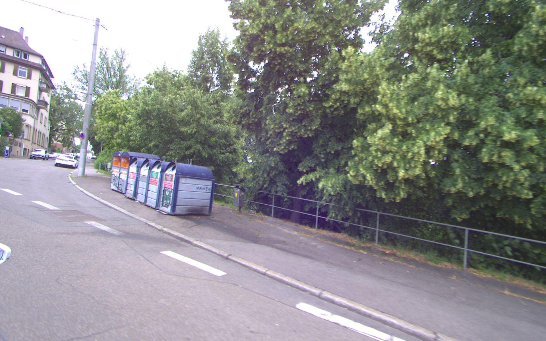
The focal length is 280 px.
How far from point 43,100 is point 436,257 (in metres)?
74.8

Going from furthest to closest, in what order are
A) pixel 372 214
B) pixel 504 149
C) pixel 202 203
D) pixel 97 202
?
pixel 97 202
pixel 202 203
pixel 372 214
pixel 504 149

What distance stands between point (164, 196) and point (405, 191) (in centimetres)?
740

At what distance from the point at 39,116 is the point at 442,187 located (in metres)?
72.2

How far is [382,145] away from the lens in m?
5.85

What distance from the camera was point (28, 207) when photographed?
25.0 ft

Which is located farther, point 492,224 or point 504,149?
point 492,224

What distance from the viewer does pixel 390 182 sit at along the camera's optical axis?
6.49m

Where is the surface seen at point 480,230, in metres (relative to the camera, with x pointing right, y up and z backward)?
(5.36, -1.31, -7.28)

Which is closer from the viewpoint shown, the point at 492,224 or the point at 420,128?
the point at 420,128

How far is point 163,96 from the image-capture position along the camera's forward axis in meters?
15.5

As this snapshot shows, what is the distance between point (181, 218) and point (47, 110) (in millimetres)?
74283

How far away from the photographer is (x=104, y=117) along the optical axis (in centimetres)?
2074

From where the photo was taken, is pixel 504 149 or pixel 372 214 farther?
pixel 372 214

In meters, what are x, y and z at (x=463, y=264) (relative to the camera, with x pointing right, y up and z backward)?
(4.42, -1.94, -6.57)

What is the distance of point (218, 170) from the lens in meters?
19.0

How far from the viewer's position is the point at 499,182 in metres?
5.52

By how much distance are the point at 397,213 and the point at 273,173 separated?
4.26 meters

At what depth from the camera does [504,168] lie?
5.44 metres

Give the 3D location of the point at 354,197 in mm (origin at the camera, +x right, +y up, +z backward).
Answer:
(2320, -529, -8158)

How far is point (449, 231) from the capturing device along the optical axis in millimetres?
6734

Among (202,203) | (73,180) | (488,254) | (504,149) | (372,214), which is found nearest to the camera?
(504,149)

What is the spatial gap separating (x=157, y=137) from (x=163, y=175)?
7.74 m
